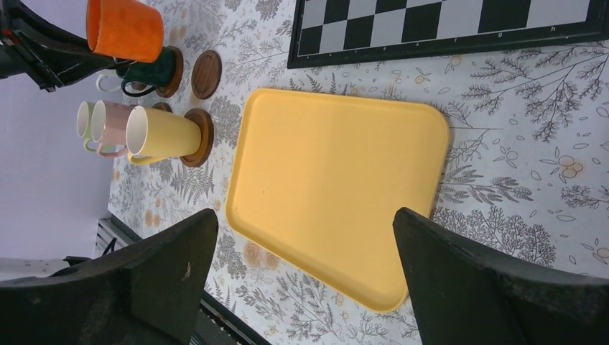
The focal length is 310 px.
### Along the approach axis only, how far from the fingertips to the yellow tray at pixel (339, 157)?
About 17.8 cm along the axis.

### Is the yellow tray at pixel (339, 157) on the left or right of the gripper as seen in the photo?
Going by the photo, right.

